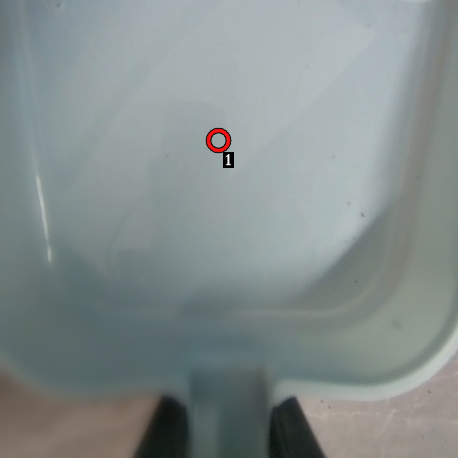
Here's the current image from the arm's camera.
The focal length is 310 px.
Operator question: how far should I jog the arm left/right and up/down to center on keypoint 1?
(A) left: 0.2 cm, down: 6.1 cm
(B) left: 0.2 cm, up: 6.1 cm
(B) left: 0.2 cm, up: 6.1 cm
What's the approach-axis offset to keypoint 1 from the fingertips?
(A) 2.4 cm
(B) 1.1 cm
(A) 2.4 cm
